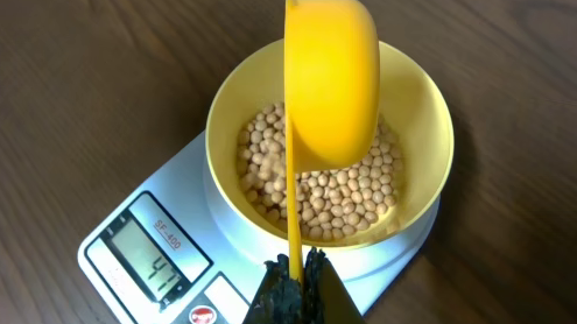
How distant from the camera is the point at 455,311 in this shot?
0.224 metres

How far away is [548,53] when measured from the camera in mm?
296

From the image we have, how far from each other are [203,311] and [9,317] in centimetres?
13.1

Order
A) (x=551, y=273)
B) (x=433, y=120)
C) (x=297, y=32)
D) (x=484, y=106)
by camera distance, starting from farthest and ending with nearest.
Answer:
(x=484, y=106) → (x=551, y=273) → (x=433, y=120) → (x=297, y=32)

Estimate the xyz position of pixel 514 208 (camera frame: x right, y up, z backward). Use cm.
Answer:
(14.9, -3.0, -24.7)

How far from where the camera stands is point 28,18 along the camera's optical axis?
34.6 cm

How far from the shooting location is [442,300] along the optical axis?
0.227m

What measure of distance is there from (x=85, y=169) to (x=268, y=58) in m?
0.167

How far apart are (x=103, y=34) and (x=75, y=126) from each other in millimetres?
93

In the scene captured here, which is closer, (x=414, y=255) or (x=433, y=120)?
(x=433, y=120)

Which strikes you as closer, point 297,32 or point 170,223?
point 297,32

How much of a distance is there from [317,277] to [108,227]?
0.199 m

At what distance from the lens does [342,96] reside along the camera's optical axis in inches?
4.59

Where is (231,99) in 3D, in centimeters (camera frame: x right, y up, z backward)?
(-3.1, 3.4, -20.5)

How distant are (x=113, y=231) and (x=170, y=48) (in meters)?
0.164

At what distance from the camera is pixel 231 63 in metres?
0.311

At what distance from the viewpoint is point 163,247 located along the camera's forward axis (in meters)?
0.230

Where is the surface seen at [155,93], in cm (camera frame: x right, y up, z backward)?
(-10.7, 5.5, -30.3)

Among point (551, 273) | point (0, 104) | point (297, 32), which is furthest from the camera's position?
point (0, 104)

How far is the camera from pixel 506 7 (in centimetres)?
31.8

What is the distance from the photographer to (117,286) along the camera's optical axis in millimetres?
226

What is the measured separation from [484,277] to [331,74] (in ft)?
0.608
